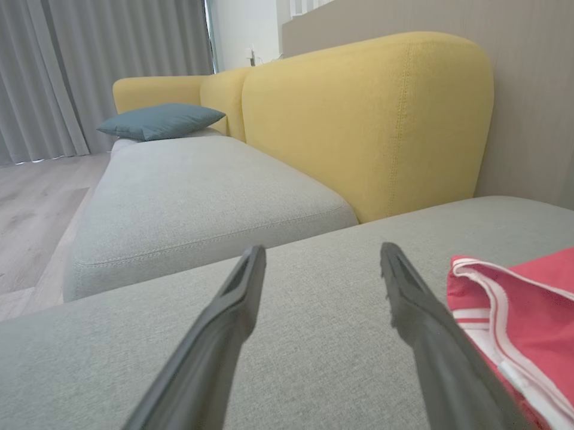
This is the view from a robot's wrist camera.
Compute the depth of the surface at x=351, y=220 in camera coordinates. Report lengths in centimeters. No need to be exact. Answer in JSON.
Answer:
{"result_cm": 65}
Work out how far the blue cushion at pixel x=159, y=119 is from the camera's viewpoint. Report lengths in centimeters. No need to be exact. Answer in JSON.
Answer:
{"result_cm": 151}
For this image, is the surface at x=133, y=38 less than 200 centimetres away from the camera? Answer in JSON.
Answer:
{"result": false}
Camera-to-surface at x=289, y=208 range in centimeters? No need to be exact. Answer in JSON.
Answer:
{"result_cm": 60}
